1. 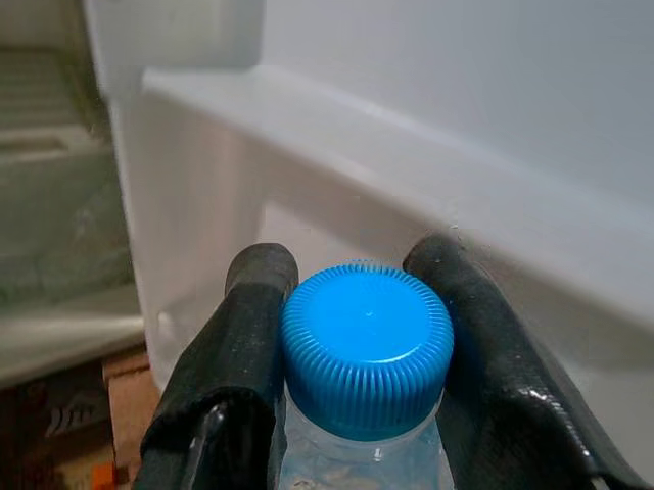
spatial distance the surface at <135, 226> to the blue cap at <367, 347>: 11.7 inches
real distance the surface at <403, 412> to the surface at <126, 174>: 10.8 inches
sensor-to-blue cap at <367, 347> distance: 2.5 inches
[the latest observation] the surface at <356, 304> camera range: 2.8 inches
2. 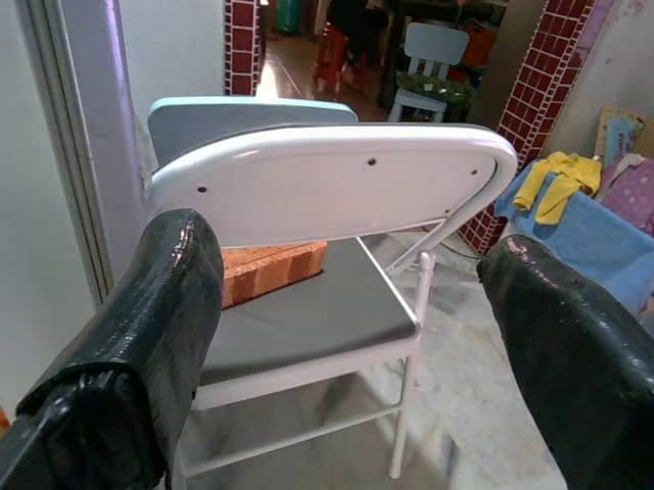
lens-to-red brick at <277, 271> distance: 25.6 inches
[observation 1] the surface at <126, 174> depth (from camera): 11.2 inches
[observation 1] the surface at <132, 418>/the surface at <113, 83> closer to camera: the surface at <113, 83>
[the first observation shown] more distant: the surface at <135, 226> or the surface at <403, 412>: the surface at <135, 226>
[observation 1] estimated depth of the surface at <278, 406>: 2.4 inches
